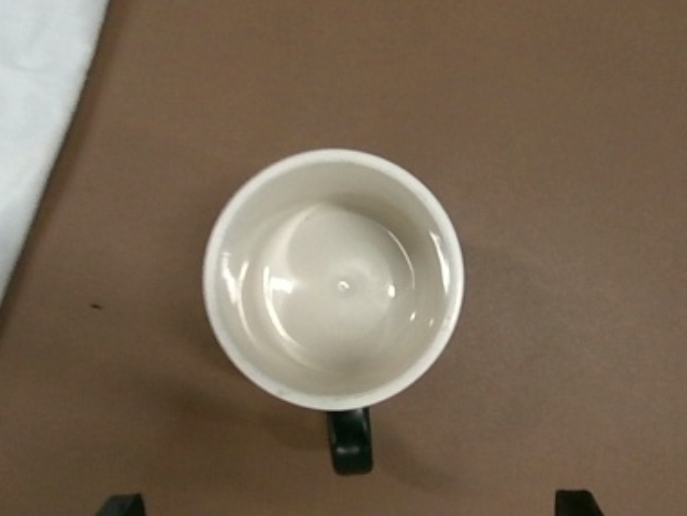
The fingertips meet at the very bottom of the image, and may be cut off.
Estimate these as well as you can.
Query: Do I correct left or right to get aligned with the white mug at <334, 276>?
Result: Left.
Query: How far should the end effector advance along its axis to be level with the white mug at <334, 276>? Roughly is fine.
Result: Around 17 cm.
